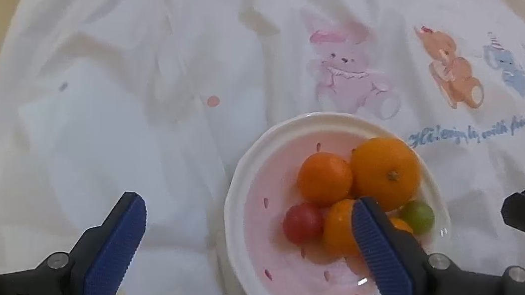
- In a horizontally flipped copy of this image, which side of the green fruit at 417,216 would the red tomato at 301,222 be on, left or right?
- Right.
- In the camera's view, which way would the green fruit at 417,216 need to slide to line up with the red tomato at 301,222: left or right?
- Left.
